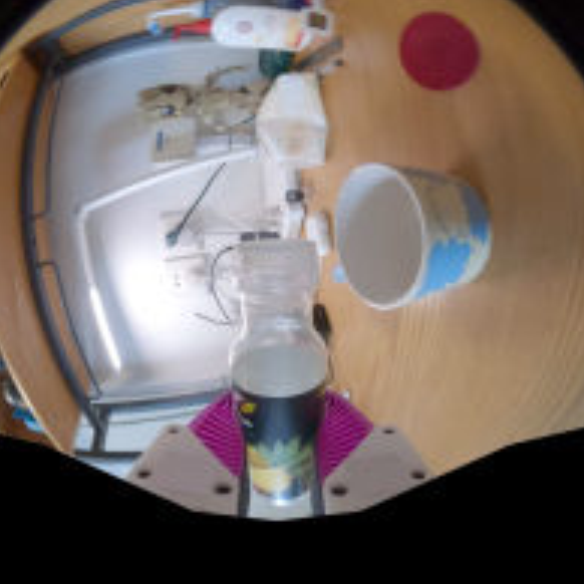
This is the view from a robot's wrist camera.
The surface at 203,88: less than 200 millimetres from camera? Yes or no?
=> no
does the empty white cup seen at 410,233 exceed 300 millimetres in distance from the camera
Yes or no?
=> no
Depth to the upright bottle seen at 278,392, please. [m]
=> roughly 0.098 metres
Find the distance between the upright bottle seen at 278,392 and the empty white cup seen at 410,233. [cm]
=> roughly 14.7 centimetres
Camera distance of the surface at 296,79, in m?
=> roughly 0.252 metres
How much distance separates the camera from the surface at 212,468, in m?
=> roughly 0.072 metres
